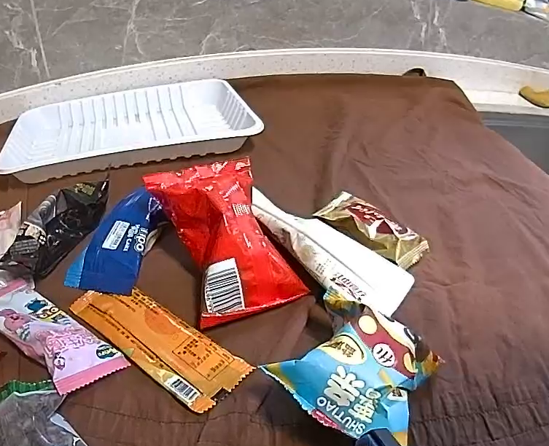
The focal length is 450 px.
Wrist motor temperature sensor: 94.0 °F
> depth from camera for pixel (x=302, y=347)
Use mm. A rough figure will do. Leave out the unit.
258
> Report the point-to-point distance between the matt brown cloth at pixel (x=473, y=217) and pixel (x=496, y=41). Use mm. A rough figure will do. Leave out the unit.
555
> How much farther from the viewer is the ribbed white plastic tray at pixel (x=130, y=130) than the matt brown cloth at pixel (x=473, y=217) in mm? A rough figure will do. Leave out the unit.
114
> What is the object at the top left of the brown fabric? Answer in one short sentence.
It is a white plastic tray.
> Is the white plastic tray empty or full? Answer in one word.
Empty
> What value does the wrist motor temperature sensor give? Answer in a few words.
94.0 °F
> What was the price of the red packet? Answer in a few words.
Can't tell from the photo.
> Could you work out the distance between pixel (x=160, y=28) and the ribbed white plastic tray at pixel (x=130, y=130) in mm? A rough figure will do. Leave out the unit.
157
